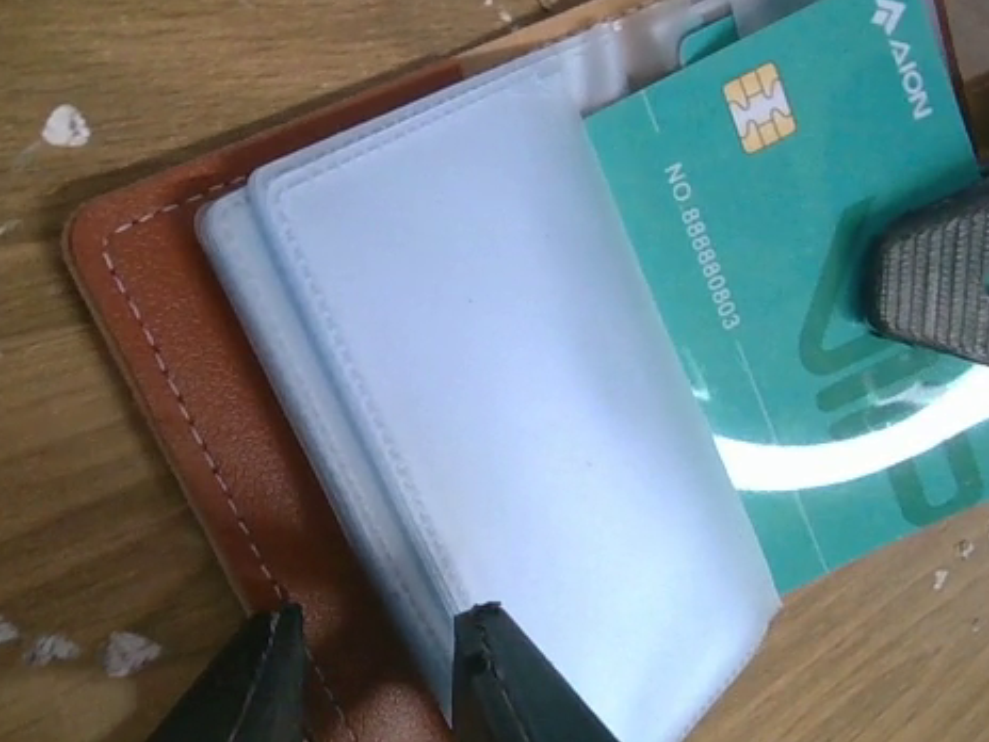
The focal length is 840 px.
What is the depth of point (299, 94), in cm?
10.1
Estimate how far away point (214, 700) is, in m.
0.071
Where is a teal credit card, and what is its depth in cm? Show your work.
Pixel: (755, 167)
Edges: (743, 38), (942, 517)
Apparent span = sqrt((942 - 743)^2 + (517 - 38)^2) = 519 px
Actual span ≈ 8.1 cm
Depth = focal length * actual span / apparent span = 840 * 8.1 / 519 = 13.1 cm
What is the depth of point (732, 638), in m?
0.121
